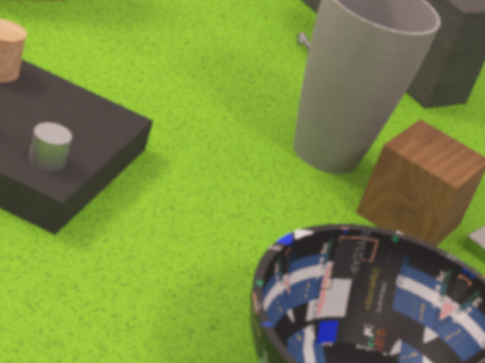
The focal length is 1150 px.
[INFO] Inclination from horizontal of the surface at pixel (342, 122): 81 deg
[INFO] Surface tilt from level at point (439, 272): 77 deg
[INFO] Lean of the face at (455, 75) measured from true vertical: 0 deg
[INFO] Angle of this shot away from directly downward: 57 deg
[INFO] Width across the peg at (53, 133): 16 mm
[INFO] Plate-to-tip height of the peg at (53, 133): 14 mm
